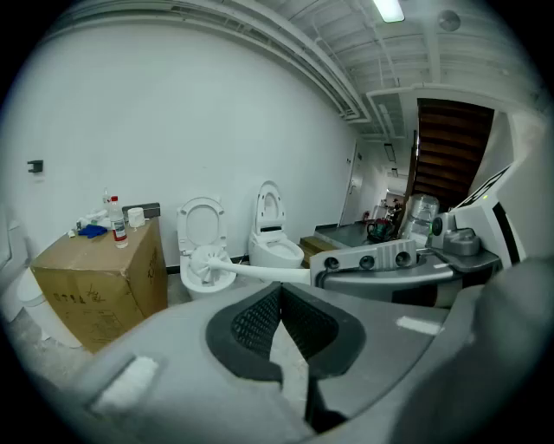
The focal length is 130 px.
Q: What is the distance between the camera and the spot at pixel [306, 194] (m)?
A: About 1.92 m
Q: What is the distance between the camera and the spot at pixel [218, 207] (m)?
A: About 0.91 m
Q: What is the distance between the camera and the spot at pixel [223, 140] (m)?
A: About 1.04 m
Q: What is the distance between the camera and the spot at pixel [279, 128] (m)?
A: About 1.33 m
